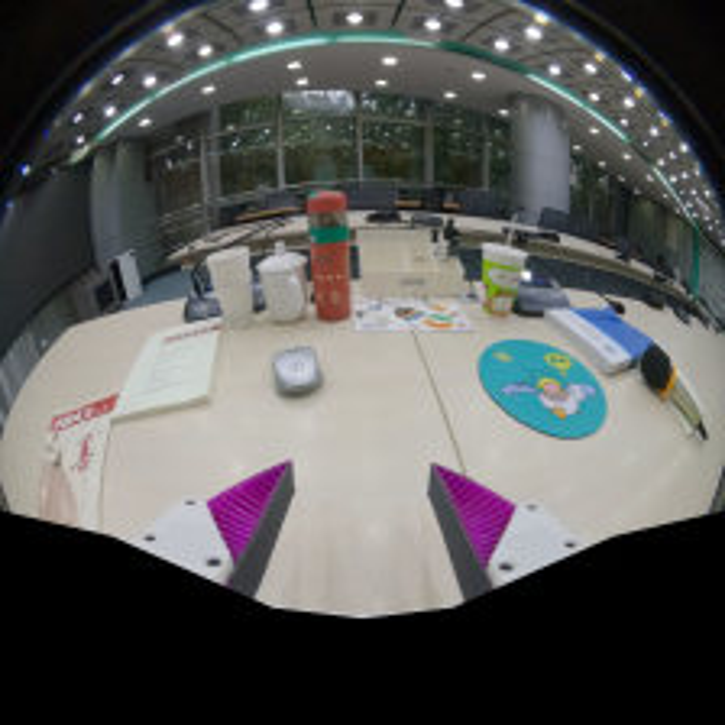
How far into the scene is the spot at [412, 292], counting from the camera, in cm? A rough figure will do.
58
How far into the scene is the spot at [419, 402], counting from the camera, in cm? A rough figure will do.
33
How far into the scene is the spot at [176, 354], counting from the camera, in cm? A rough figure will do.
41
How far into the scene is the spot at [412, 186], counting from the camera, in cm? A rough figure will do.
450
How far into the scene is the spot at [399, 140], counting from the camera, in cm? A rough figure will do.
395
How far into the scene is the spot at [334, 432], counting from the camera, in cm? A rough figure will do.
29
